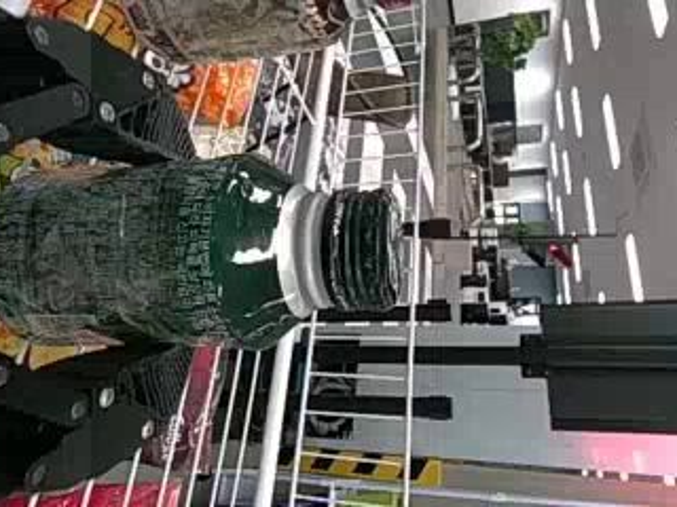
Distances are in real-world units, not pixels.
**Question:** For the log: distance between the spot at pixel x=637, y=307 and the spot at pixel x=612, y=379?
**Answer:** 216 millimeters.

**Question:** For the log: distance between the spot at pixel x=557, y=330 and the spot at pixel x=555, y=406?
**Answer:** 196 millimeters.

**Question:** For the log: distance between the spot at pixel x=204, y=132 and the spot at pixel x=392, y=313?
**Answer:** 1209 millimeters.

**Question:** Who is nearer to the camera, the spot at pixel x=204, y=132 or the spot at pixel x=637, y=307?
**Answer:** The spot at pixel x=204, y=132.

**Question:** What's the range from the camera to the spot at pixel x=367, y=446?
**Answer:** 1934 millimeters.

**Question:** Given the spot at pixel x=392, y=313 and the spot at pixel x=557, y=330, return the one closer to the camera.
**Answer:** The spot at pixel x=557, y=330.

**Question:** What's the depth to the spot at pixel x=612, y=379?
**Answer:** 1094 millimeters.

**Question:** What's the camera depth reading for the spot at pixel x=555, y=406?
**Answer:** 1153 millimeters.

